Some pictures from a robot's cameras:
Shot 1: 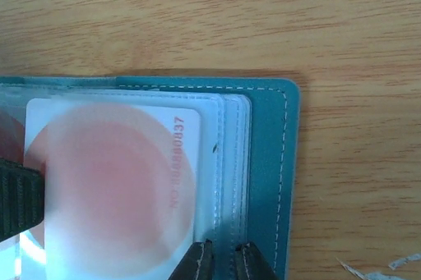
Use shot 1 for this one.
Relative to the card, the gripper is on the right.
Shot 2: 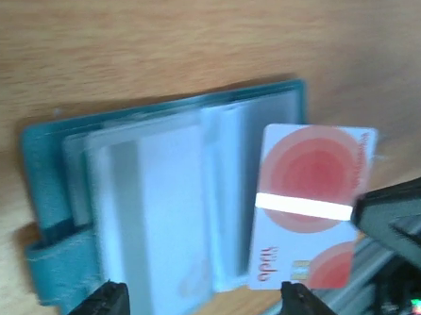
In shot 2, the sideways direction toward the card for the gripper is right.
